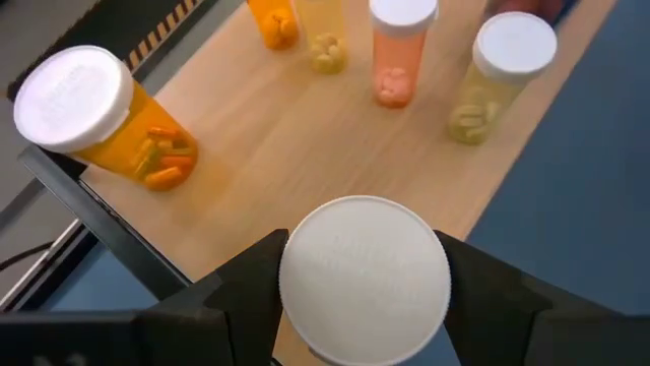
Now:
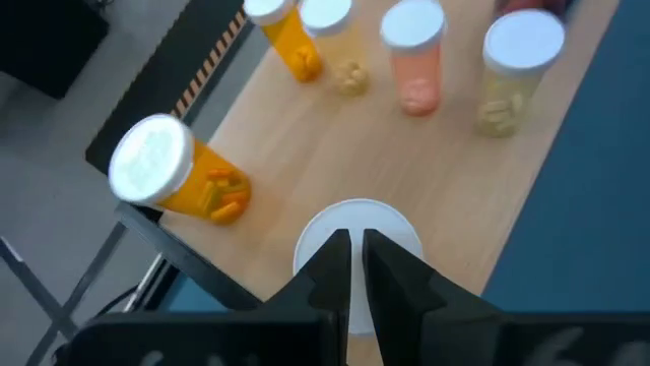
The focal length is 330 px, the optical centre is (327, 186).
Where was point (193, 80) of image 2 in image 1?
[152, 33]
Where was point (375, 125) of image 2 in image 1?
[344, 109]
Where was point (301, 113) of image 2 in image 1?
[266, 82]
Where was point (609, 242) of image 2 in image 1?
[539, 261]
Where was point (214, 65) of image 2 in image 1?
[179, 21]
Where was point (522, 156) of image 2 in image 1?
[486, 166]
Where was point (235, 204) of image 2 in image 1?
[176, 170]
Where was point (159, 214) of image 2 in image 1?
[81, 168]
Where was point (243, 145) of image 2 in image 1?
[195, 106]
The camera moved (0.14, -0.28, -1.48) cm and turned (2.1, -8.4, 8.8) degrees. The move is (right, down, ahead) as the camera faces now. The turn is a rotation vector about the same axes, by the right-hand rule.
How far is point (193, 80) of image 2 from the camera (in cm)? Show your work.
Match in image 1: (152, 33)
Lens distortion: small
With the camera's turn undone = (152, 33) rotated by (-2.1, 8.4, -8.8) degrees = (193, 80)
Disparity in x = 193 − 193 = 0 px, too small to triangulate
Depth ≈ 172.9 cm
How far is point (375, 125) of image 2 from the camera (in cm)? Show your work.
Match in image 1: (344, 109)
Lens distortion: small
With the camera's turn undone = (344, 109) rotated by (-2.1, 8.4, -8.8) degrees = (381, 115)
Disparity in y = 115 − 125 = -10 px
Pixels from centre = 115 − 186 = -71 px
Depth = (focal length × move down − pixels from centre × move ahead) ÷ disparity = (330 × (-0.28) − (-71) × (-1.48)) ÷ (-10) = (-92.4 − 105.08) ÷ (-10) = -197.48 ÷ (-10) = 19.7 cm
